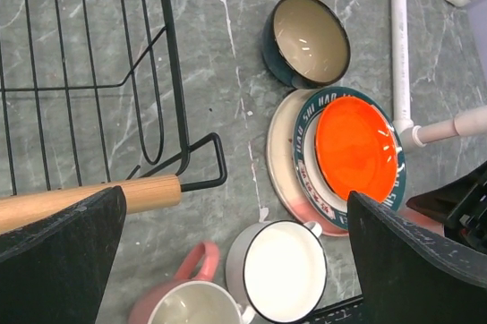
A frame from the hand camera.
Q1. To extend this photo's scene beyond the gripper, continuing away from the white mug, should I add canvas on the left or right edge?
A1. left

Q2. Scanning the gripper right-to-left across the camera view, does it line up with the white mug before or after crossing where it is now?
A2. before

